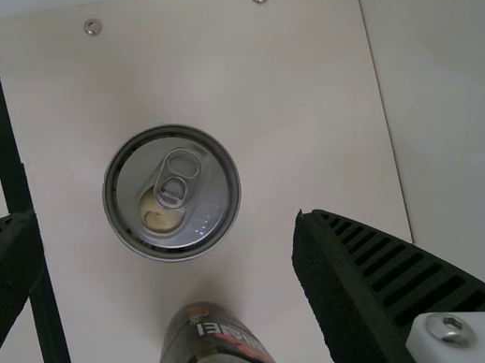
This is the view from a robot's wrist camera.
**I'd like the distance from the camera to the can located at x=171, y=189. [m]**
0.15 meters

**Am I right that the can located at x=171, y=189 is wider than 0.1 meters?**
nope

